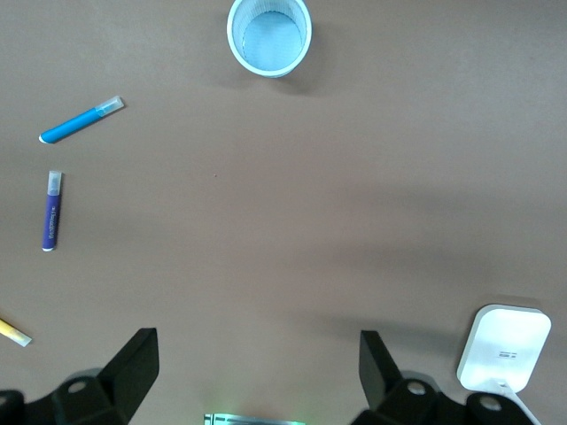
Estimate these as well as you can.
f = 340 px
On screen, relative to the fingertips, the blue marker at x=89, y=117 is higher.
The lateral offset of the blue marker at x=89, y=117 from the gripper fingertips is 25.8 cm left.
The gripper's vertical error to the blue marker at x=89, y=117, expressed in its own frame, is 15.7 cm up.
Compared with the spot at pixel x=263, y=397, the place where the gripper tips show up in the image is higher.
